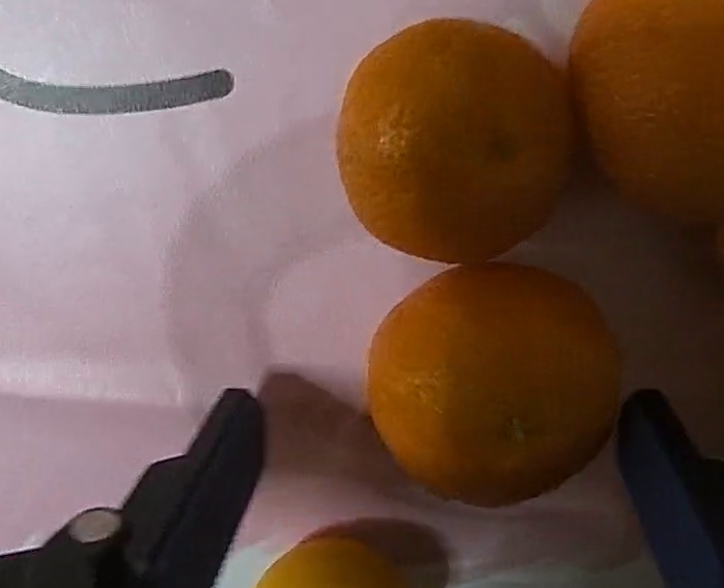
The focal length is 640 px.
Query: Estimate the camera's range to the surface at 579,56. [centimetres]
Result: about 9.5 centimetres
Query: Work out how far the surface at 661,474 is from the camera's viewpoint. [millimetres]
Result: about 93 millimetres
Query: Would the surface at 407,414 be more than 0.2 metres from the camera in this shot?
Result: nope
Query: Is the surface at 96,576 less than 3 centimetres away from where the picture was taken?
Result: nope
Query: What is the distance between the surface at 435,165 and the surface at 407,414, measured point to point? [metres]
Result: about 0.042 metres
